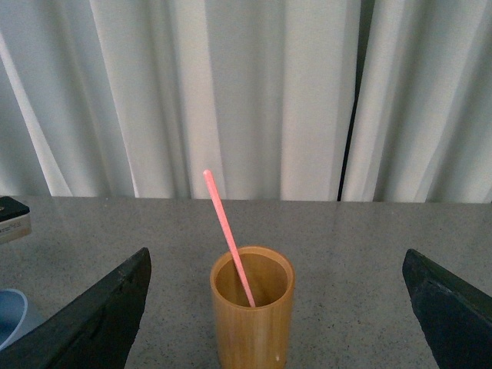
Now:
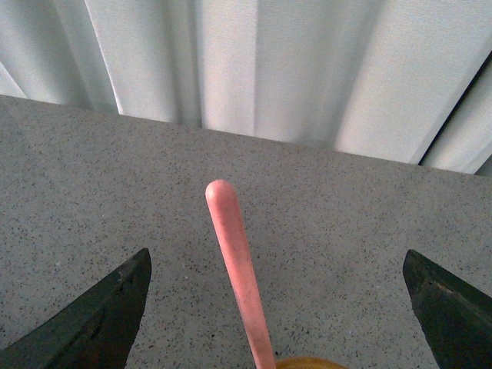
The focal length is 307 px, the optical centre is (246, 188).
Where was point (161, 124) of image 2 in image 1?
[165, 200]
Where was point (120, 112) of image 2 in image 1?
[136, 196]
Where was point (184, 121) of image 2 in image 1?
[179, 197]
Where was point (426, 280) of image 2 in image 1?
on the gripper
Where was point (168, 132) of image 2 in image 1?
[169, 204]
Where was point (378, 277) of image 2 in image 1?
[310, 260]
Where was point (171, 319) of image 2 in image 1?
[188, 296]
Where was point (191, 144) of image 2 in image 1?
[187, 208]
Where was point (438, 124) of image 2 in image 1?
[335, 173]
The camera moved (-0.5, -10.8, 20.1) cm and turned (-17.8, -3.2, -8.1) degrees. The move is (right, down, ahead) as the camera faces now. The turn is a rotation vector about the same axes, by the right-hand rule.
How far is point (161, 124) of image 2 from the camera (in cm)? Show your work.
Match in image 1: (165, 200)
Lens distortion: small
With the camera's turn undone = (165, 200) rotated by (17.8, 3.2, 8.1) degrees = (186, 92)
Parallax in y = 92 - 124 = -32 px
Pixels from centre = 92 - 188 = -96 px
Depth = (focal length * move down - pixels from centre * move ahead) / parallax = (307 * (-10.8) - (-96) * 20.1) / (-32) = (-3315.6 - (-1929.6)) / (-32) = -1386 / (-32) = 43.3 cm
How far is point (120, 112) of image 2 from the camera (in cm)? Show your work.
Match in image 1: (136, 196)
Lens distortion: small
With the camera's turn undone = (136, 196) rotated by (17.8, 3.2, 8.1) degrees = (157, 84)
Parallax in x = 157 - 120 = 37 px
Pixels from centre = 157 - 246 = -89 px
Depth = (focal length * move right - pixels from centre * move ahead) / parallax = (307 * (-0.5) - (-89) * 20.1) / 37 = (-153.5 - (-1788.9)) / 37 = 1635.4 / 37 = 44.2 cm
